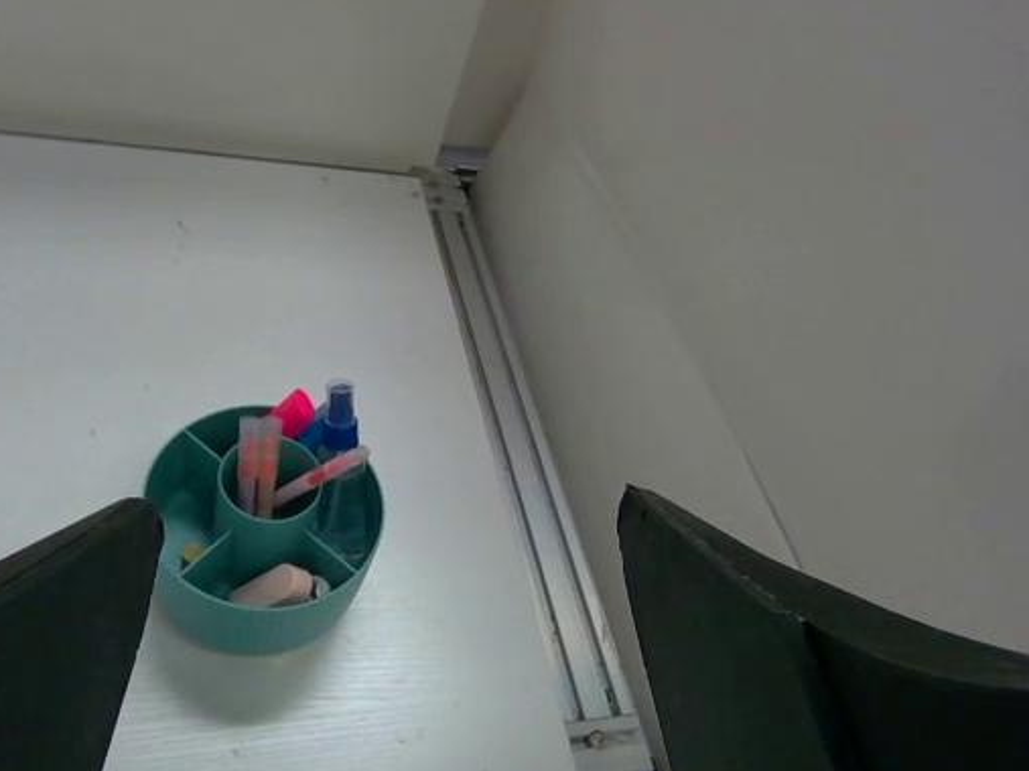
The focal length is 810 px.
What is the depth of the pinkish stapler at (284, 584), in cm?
47.7
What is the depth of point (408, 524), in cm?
62.2
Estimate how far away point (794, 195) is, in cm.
50.5
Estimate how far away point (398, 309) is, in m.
0.769
